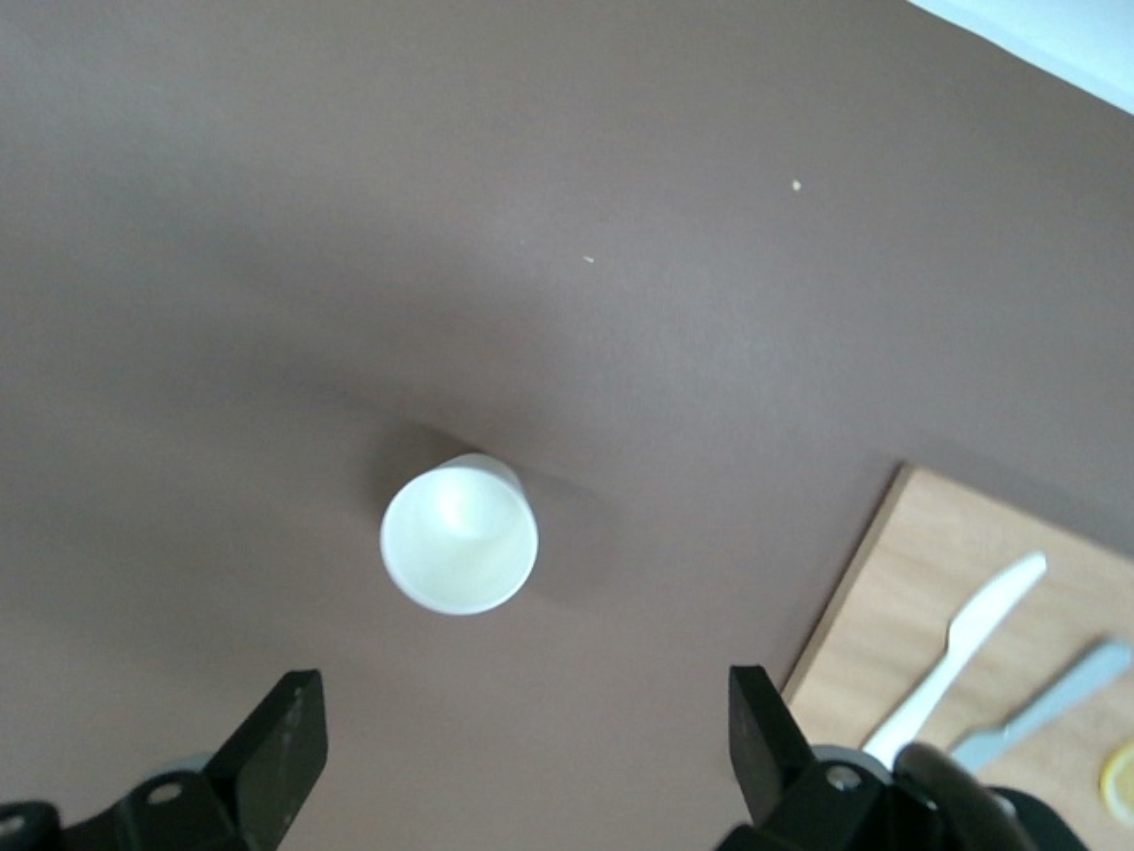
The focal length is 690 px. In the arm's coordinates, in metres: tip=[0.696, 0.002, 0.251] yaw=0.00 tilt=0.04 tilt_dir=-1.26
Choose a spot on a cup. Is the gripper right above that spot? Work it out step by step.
Cup: pixel (458, 527)
Spot straight below the gripper: (544, 464)
Error right in the image ≈ -0.053 m
Error up in the image ≈ -0.037 m
Image right, in the arm's axes = (cos(yaw), sin(yaw)) = (cos(0.00), sin(0.00)) = (1.000, 0.000)
Image up, in the arm's axes = (-sin(yaw), cos(yaw)) = (0.000, 1.000)
Move = error right * image right + error up * image up = -0.053 * (1.000, 0.000) + (-0.037) * (0.000, 1.000) = (-0.053, -0.037) m
Goal = tip + move = (0.696, 0.002) + (-0.053, -0.037) = (0.643, -0.035) m
Length of the move = sqrt((-0.053)^2 + (-0.037)^2) = 0.065 m
Lined up (within 0.02 m)? 0.065 >= 0.02, so no
